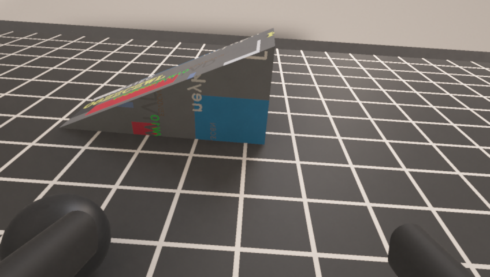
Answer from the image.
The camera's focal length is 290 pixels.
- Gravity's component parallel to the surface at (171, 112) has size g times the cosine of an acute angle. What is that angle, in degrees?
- 0°
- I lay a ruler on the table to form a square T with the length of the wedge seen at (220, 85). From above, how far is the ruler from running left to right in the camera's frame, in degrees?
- 88°
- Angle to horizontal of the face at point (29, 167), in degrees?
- 0°
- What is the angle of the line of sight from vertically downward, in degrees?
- 58°
